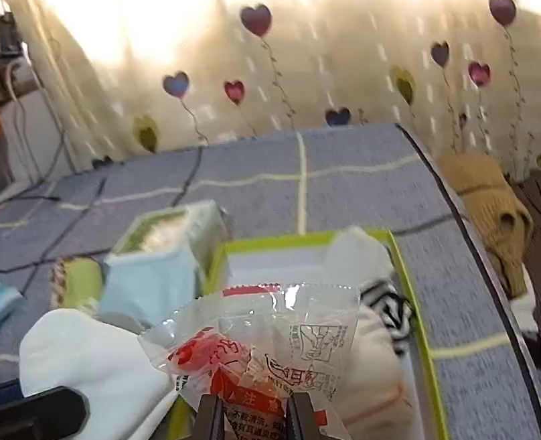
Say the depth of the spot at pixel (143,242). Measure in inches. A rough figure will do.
13 inches
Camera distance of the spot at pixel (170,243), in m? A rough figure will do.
0.32 meters
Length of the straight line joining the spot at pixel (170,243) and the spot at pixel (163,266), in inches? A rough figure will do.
1 inch
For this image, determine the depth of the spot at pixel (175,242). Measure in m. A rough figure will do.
0.32 meters
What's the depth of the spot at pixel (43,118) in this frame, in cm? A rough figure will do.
82 centimeters
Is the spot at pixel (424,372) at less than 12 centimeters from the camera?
no
